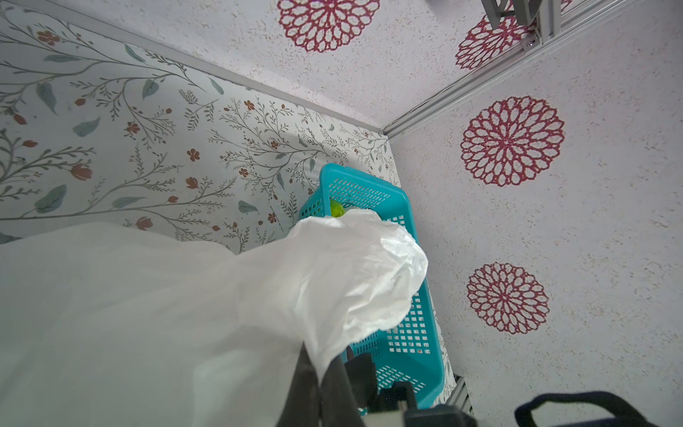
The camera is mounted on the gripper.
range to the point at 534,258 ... 58 centimetres
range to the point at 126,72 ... 30 centimetres
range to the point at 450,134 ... 71 centimetres
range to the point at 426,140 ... 76 centimetres
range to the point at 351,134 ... 61 centimetres
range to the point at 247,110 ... 41 centimetres
